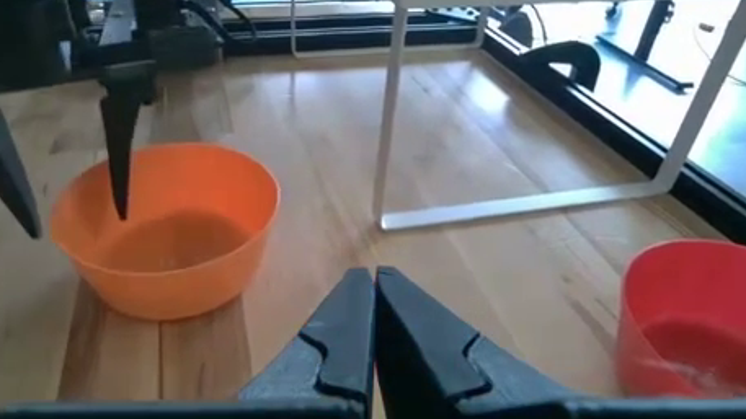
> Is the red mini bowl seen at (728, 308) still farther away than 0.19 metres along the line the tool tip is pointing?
no
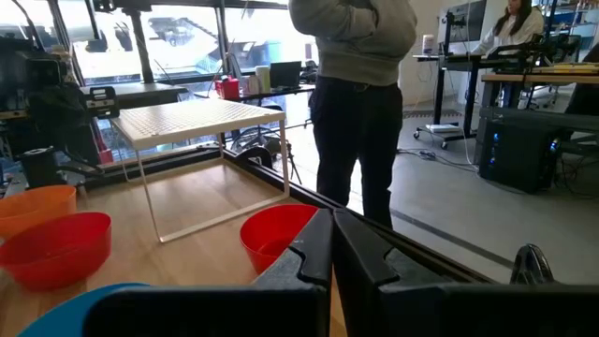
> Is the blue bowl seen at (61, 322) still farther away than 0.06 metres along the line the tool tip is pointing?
yes
